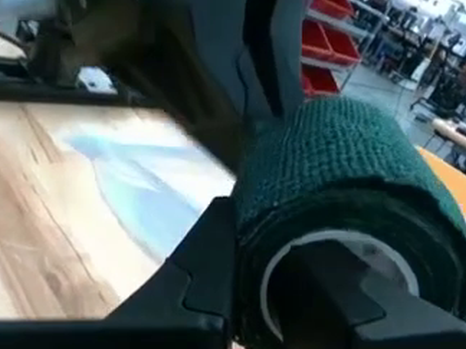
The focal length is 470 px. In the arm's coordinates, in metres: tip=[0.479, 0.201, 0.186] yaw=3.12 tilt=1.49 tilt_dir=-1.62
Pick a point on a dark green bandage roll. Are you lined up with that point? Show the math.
Dark green bandage roll: pixel (354, 206)
Where the gripper would land if lowered vertically: (257, 223)
Offset right in the picture: about 0.008 m
Offset up in the picture: about -0.019 m, ignoring height (the point only appears above the landing spot because of the viewpoint)
Picture right, in the arm's axes = (cos(yaw), sin(yaw)) = (cos(3.12), sin(3.12)) = (-1.000, 0.022)
Picture up, in the arm's axes = (-sin(yaw), cos(yaw)) = (-0.022, -1.000)
Move = offset right * picture right + offset up * picture up = 0.008 * (-1.000, 0.022) + (-0.019) * (-0.022, -1.000) = (-0.008, 0.019) m
Goal = tip + move = (0.479, 0.201) + (-0.008, 0.019) = (0.471, 0.220) m
Distance to move = sqrt((-0.008)^2 + 0.019^2) = 0.021 m
Lined up (within 0.02 m)? 0.021 >= 0.02, so no
